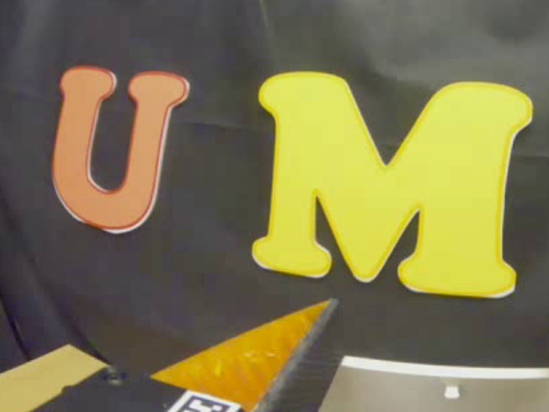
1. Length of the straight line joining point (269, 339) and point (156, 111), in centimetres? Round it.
58
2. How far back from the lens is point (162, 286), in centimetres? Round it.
67
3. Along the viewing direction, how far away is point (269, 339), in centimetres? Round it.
14
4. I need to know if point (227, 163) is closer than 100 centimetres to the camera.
yes
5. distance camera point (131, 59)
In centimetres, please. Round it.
66
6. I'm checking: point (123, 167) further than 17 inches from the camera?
yes
